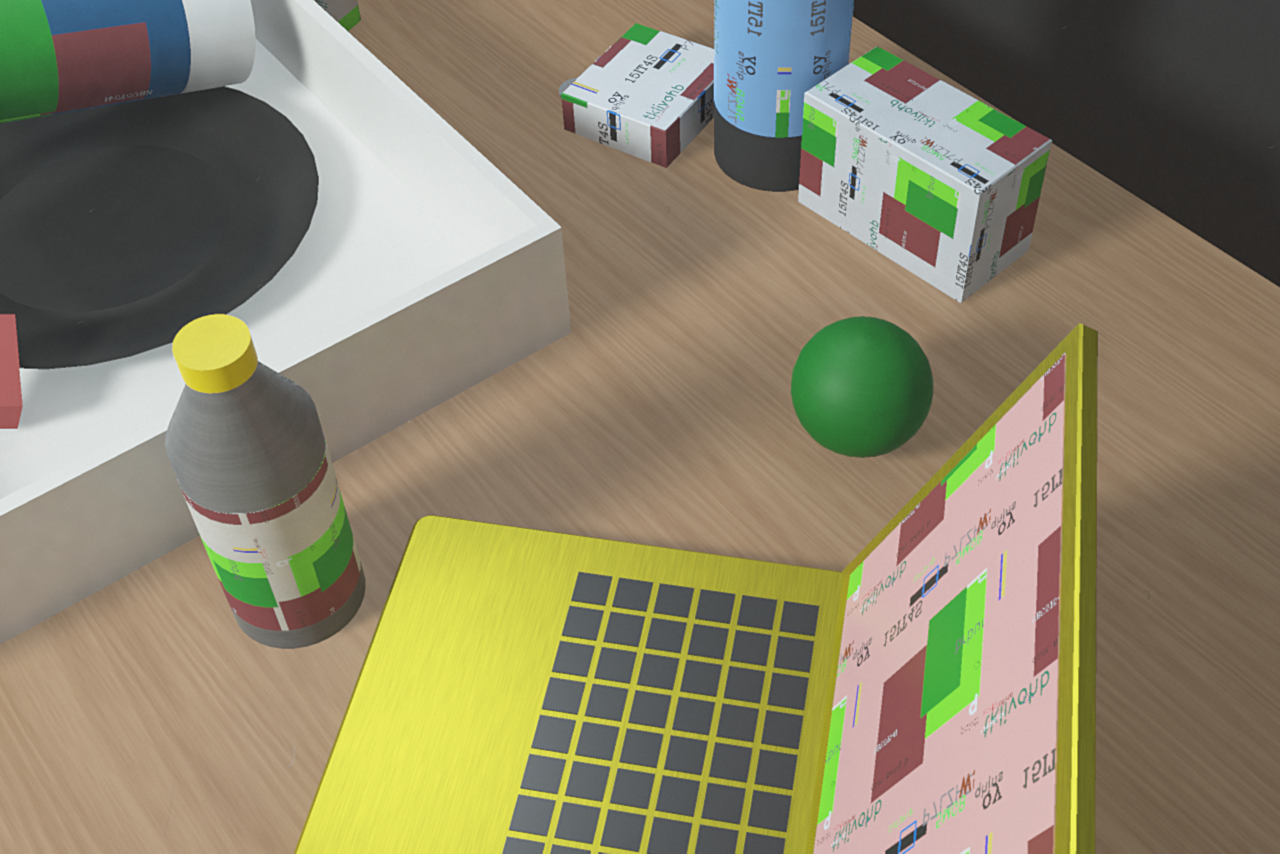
> how far away is point (x=1075, y=825) from the bottle @ (x=262, y=489)
13.4 inches.
> Which is further off, the bottle @ (x=262, y=489) or the box @ (x=921, y=171)?
The box.
> Please tell me whether the plate @ (x=145, y=220) or point (x=823, y=767) is farther from the camera.
The plate @ (x=145, y=220).
> Please verify whether the lens is less than 20 inches from point (x=1261, y=490). Answer yes or no.
No.
> What is the distance between the camera and point (x=1145, y=652)?
26.9 inches.
> Quick check: how far is the box @ (x=921, y=171) from the plate @ (x=145, y=220)?
17.4 inches.
